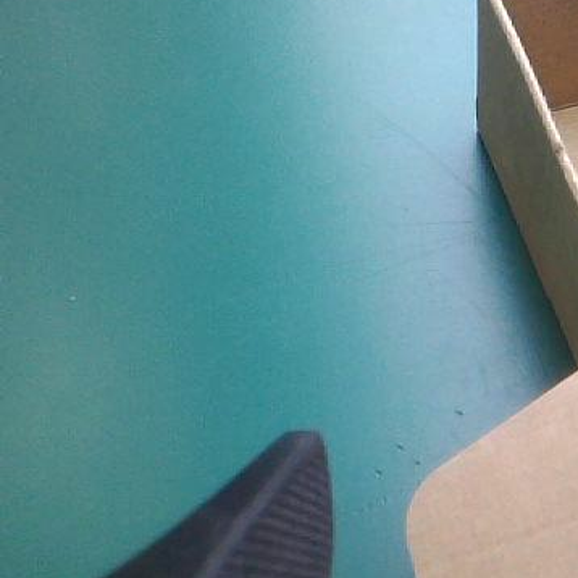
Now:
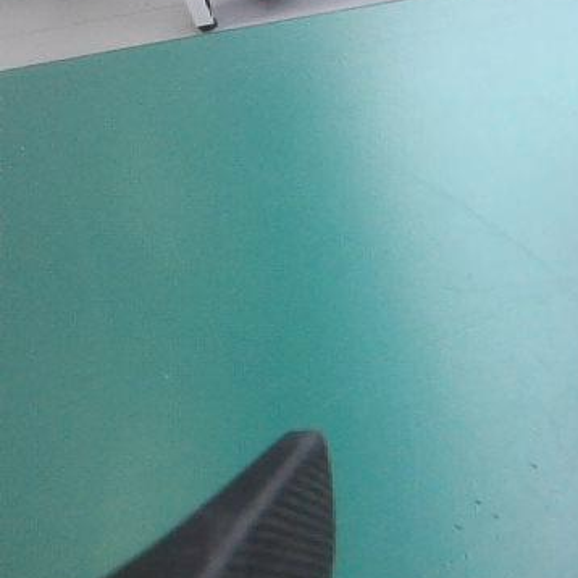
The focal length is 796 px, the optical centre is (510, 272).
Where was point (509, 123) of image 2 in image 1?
[450, 50]
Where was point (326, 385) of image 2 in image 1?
[245, 327]
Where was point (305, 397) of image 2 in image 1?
[222, 340]
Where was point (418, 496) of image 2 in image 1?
[337, 448]
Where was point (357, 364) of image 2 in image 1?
[278, 306]
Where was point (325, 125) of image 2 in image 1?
[250, 36]
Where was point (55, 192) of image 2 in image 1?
out of view
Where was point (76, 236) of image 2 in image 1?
out of view
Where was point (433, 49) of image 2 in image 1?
out of view
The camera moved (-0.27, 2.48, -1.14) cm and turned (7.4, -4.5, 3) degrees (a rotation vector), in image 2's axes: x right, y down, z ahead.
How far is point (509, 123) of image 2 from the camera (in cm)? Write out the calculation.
Match in image 1: (450, 50)
Lens distortion: small
Without the rotation = (450, 50) rotated by (-7.4, 4.5, -3) degrees = (505, 160)
Shift in y = 160 - 123 = 37 px
Pixels from centre = 160 - 272 = -112 px
Depth = (focal length × move down - pixels from centre × move ahead) / shift = (796 × 2.48 - (-112) × (-1.14)) / 37 = (1974.08 - 127.68) / 37 = 1846.4 / 37 = 49.9 cm
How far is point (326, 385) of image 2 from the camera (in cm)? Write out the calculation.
Match in image 1: (245, 327)
Lens distortion: small
Without the rotation = (245, 327) rotated by (-7.4, 4.5, -3) degrees = (315, 442)
Shift in y = 442 - 385 = 57 px
Pixels from centre = 442 - 272 = 170 px
Depth = (focal length × move down - pixels from centre × move ahead) / shift = (796 × 2.48 - 170 × (-1.14)) / 57 = (1974.08 - (-193.8)) / 57 = 2167.88 / 57 = 38.0 cm
